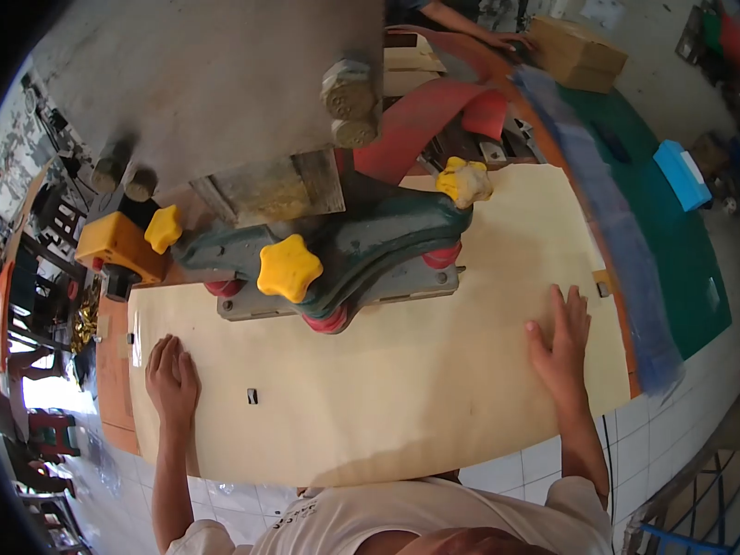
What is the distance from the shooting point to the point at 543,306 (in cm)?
38.0

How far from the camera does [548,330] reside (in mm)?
346

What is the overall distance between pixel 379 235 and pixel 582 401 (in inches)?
14.22

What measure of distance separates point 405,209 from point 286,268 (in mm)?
101

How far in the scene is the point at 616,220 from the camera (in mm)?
411

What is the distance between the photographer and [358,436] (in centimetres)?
33.3

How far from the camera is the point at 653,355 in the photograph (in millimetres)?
314

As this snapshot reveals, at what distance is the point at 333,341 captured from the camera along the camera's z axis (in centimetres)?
37.8

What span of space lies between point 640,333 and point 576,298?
18.6cm

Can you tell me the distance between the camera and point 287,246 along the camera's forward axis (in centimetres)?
14.9

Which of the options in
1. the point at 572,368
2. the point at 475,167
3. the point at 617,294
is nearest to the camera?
the point at 475,167

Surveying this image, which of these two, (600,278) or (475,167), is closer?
(475,167)

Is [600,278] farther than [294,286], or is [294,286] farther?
[600,278]

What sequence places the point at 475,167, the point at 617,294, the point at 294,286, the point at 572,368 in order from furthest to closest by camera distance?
the point at 617,294, the point at 572,368, the point at 475,167, the point at 294,286

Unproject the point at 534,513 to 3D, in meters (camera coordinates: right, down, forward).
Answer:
(0.153, 0.236, 0.175)

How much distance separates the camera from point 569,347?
30.8 centimetres

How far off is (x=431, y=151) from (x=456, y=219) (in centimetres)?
31.2

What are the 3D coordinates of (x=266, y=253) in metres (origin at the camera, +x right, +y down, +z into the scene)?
(-0.057, -0.013, 0.150)

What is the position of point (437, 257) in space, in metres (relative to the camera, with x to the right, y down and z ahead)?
(0.061, -0.018, 0.255)

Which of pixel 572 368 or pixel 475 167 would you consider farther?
pixel 572 368

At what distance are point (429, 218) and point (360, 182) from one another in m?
0.061

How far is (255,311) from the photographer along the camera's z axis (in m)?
0.282

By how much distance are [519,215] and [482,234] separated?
7.9 centimetres
